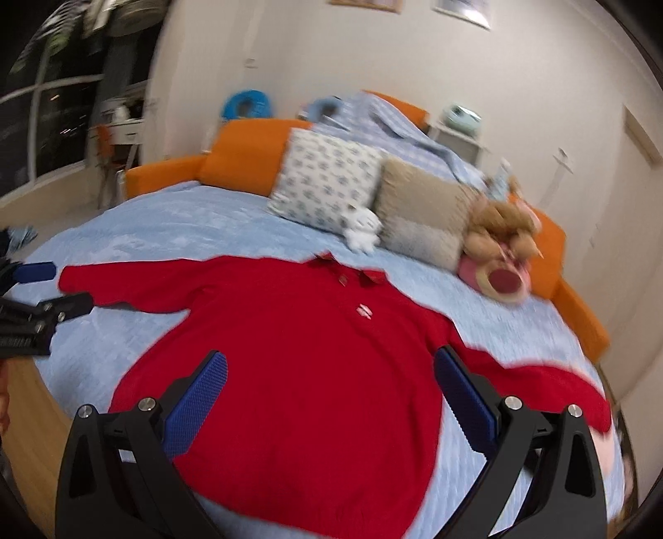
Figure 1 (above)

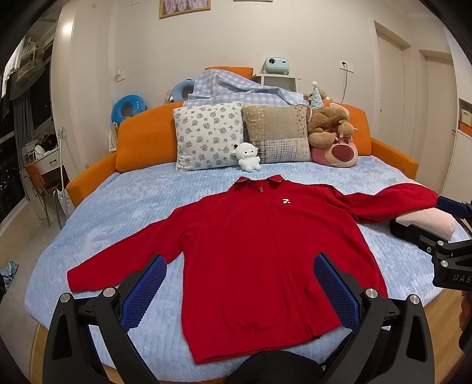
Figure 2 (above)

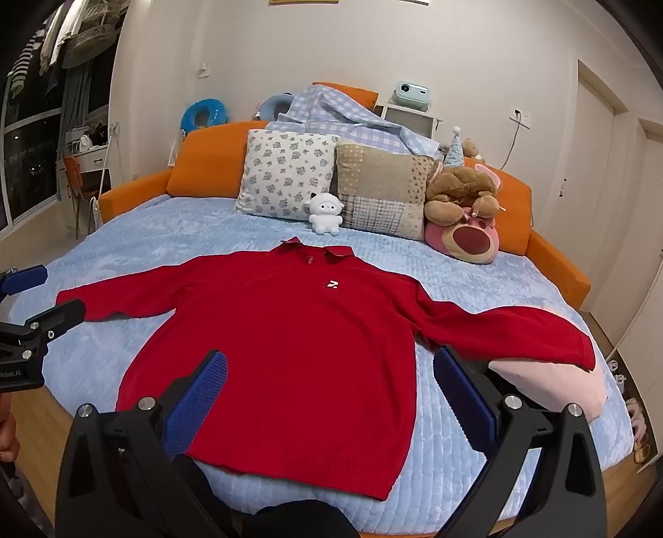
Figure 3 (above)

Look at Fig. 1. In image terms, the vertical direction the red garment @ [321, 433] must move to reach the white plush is up.
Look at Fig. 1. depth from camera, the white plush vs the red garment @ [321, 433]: farther
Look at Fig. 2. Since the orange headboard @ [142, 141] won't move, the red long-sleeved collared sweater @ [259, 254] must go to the left in the image to meet it.
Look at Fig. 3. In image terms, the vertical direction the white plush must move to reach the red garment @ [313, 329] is down.
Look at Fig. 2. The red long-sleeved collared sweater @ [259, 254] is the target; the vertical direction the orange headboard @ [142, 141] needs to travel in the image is down.
